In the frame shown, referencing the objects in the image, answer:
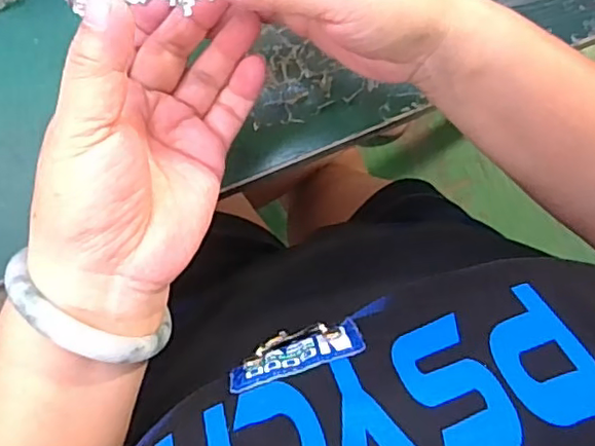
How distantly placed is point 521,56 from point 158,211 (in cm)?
16.5

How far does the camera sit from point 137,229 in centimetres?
23.3

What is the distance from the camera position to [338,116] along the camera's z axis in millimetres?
342

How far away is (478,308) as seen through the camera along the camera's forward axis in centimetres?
23.0

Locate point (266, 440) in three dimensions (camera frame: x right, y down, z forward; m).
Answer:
(-0.009, 0.071, 0.213)

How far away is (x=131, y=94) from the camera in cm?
26.0

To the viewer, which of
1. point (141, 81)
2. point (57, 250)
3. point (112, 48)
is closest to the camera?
point (112, 48)

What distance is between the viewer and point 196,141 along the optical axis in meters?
0.27

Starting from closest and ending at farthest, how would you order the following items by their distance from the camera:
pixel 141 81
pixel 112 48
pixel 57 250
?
pixel 112 48, pixel 57 250, pixel 141 81

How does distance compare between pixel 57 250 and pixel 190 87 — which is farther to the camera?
pixel 190 87

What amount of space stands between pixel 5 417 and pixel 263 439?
10.0 cm

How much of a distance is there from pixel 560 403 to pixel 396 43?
0.14 meters

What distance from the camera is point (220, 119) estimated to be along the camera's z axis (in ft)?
0.91

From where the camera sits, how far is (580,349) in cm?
20.1

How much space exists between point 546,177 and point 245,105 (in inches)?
5.86

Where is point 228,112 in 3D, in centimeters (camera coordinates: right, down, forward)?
(-3.1, -5.2, 27.8)

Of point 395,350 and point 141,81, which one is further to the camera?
point 141,81

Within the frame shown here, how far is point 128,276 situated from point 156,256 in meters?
0.01

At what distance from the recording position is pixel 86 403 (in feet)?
0.81

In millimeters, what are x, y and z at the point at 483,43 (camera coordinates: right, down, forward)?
(79, -76, 242)

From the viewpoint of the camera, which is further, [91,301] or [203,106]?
[203,106]

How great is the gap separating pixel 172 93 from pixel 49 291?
0.10 meters

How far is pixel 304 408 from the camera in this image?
0.22 metres
